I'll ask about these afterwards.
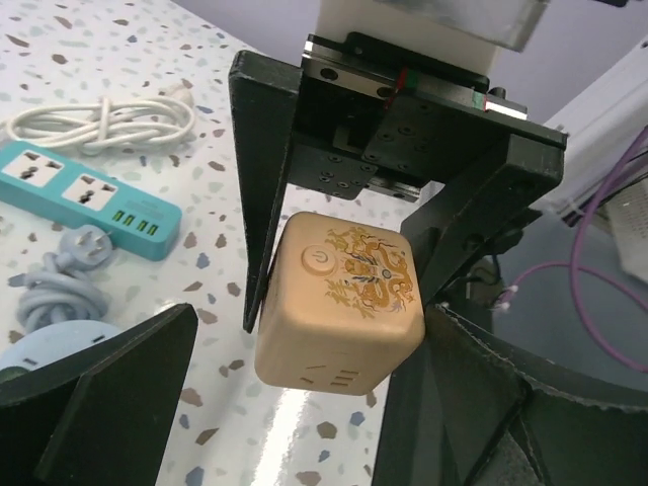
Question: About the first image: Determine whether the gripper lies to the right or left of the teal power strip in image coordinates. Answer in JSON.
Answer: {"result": "right"}

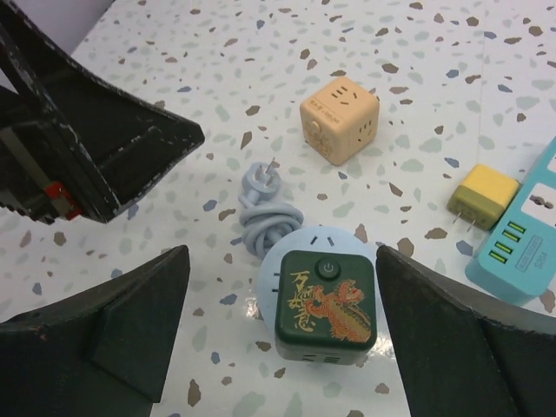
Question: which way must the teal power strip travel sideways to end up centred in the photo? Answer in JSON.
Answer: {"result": "left"}

